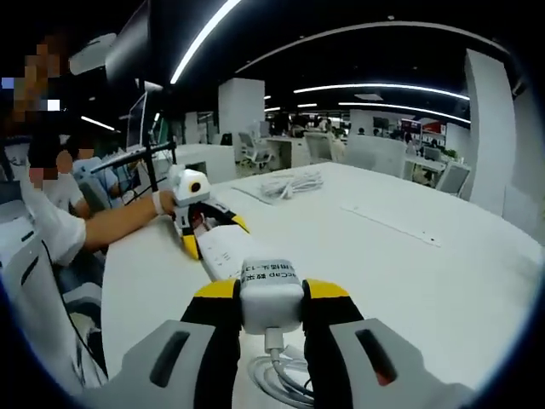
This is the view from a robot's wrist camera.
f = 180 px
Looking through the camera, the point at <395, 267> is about 24.3 cm away.
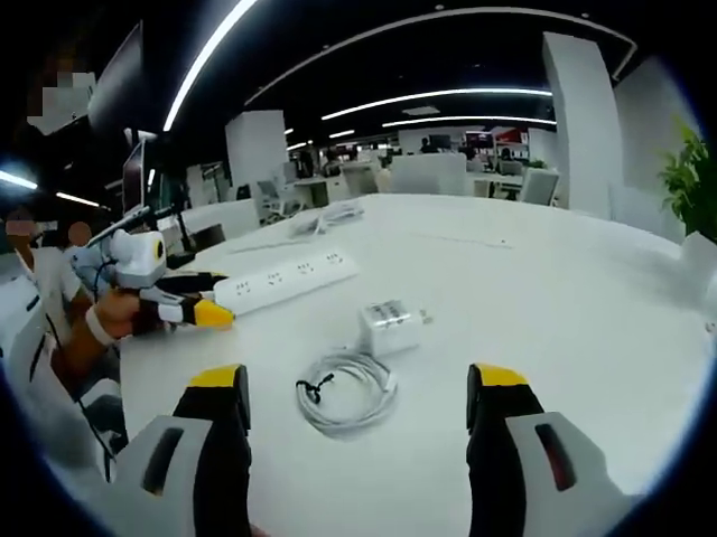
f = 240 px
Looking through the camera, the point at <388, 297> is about 28.9 cm away.
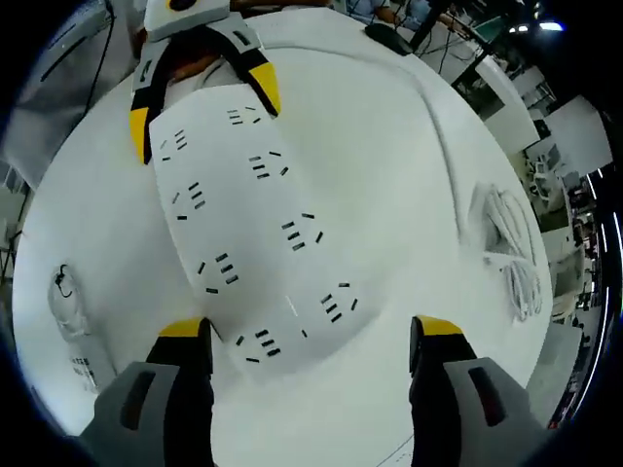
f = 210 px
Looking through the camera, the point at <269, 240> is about 10.3 cm away.
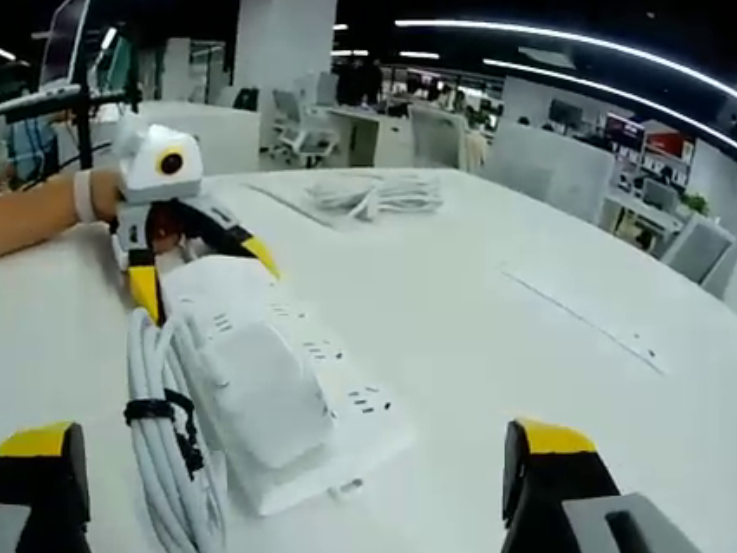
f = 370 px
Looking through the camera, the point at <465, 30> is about 451.4 cm away.
